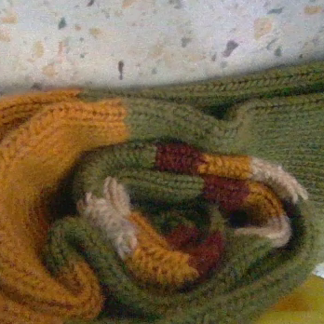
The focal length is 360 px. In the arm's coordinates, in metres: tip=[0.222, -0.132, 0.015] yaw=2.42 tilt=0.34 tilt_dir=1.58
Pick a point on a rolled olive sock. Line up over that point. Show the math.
Rolled olive sock: pixel (112, 227)
Spot straight below the gripper: (127, 227)
Error right in the picture ≈ -0.006 m
Error up in the picture ≈ 0.033 m
Picture right, in the arm's axes = (cos(yaw), sin(yaw)) = (cos(2.42), sin(2.42)) = (-0.751, 0.661)
Picture up, in the arm's axes = (-sin(yaw), cos(yaw)) = (-0.661, -0.751)
Move = error right · picture right + error up · picture up = -0.006 · (-0.751, 0.661) + 0.033 · (-0.661, -0.751) = (-0.017, -0.029) m
New position = tip + move = (0.222, -0.132) + (-0.017, -0.029) = (0.205, -0.161) m
Distance to move = √((-0.017)² + (-0.029)²) = 0.034 m
Lined up before moving (within 0.02 m)? 0.034 ≥ 0.02, so no
